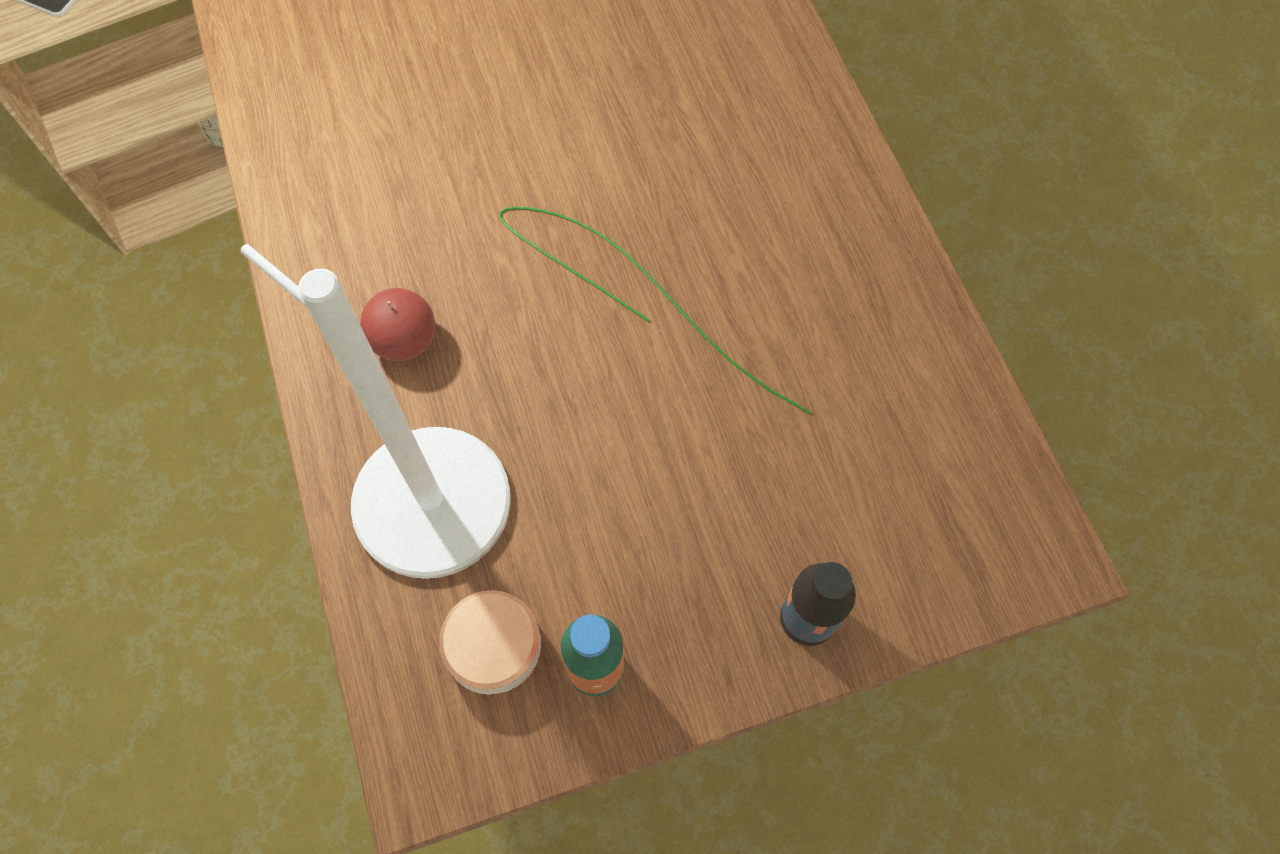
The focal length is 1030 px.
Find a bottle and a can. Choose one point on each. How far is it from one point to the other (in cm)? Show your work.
Bottle: pixel (818, 603), depth ≈ 82.7 cm
Can: pixel (490, 642), depth ≈ 88.2 cm
Offset in the image plane ≈ 27.3 cm
Depth offset = 88.2 − 82.7 = 5.5 cm
Distance = √(offset in the image plane² + depth offset²) = √(27.3² + 5.5²) = 27.8 cm
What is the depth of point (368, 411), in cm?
75.6
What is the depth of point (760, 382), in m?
1.019
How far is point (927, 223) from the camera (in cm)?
110.0
